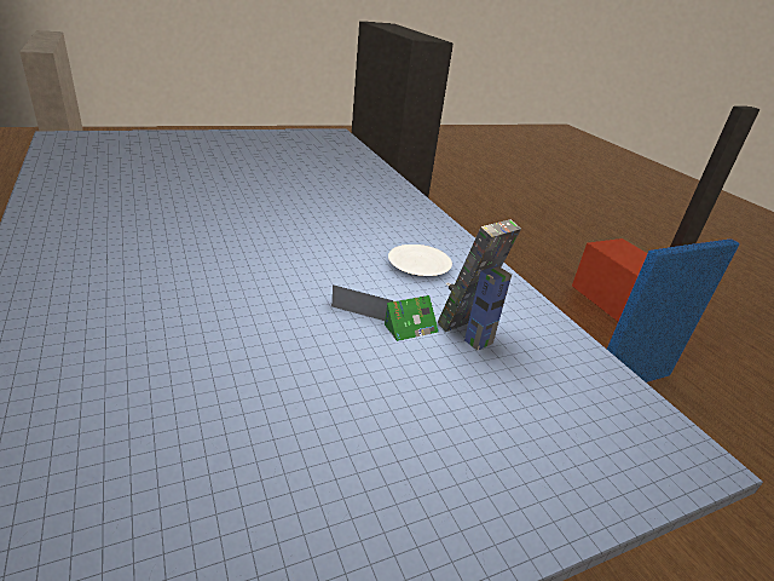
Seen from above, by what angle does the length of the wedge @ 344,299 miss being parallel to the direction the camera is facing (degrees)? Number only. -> 77
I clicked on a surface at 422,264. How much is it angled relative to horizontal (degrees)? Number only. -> 0
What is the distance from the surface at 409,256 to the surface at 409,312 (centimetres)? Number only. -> 29.5
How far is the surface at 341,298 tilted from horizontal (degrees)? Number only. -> 90
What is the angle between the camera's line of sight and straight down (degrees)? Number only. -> 58
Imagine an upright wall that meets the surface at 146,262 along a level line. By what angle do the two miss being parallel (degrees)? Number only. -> 90
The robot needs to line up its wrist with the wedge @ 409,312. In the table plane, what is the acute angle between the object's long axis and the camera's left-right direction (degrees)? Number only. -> 26
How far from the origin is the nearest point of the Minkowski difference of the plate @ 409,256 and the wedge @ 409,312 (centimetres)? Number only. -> 13.5
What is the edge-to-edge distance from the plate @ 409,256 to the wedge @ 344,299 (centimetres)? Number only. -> 12.0
